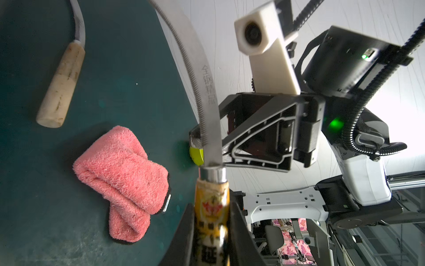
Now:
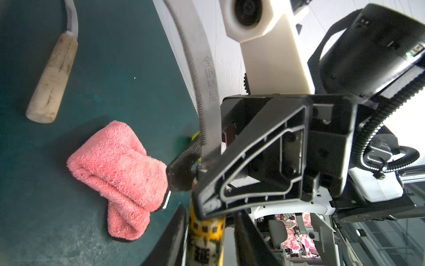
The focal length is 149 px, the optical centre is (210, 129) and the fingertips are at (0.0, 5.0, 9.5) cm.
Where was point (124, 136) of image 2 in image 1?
[127, 140]
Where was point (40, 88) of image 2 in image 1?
[50, 95]
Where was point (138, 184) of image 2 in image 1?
[140, 187]
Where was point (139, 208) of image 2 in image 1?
[140, 211]
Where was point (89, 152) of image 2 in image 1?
[94, 156]
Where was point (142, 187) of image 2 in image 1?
[144, 191]
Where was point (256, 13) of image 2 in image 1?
[258, 37]
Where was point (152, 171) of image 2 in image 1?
[153, 174]
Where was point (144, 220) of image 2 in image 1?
[144, 223]
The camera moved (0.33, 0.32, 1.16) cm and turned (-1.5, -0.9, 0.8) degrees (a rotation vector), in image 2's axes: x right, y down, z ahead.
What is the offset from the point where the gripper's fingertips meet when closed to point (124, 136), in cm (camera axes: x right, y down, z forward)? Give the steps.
In image 1: (127, 140)
Lens distortion: small
Corrected for the turn = (127, 140) rotated by (1.5, 0.9, -0.8) degrees = (130, 137)
Shift in x = 130 - 124 = 6 px, too small to triangulate
Depth ≈ 22.5 cm
Right of the camera ≈ -13.0 cm
Down from the camera ≈ 0.9 cm
Offset = (right, down, depth) - fingertips = (-13.0, 0.9, 22.5) - (0.0, 5.0, 9.5) = (-13.0, -4.1, 13.0) cm
Is that point where the fingertips would close? no
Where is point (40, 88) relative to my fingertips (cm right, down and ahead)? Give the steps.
In image 1: (50, 95)
Lens distortion: small
Corrected for the turn = (50, 95) rotated by (1.5, 0.9, -0.8) degrees = (54, 94)
Shift in x = 54 - 40 = 14 px
Pixels from centre = 54 - 210 = -156 px
Depth = (focal length * move right - pixels from centre * move ahead) / shift = (149 * 0.33 - (-156) * 1.16) / 14 = (49.17 - (-180.96)) / 14 = 230.13 / 14 = 16.4 cm
Right of the camera ≈ -18.8 cm
Down from the camera ≈ -4.2 cm
Offset = (right, down, depth) - fingertips = (-18.8, -4.2, 16.4) - (0.0, 5.0, 9.5) = (-18.8, -9.2, 6.9) cm
Is that point where the fingertips would close? no
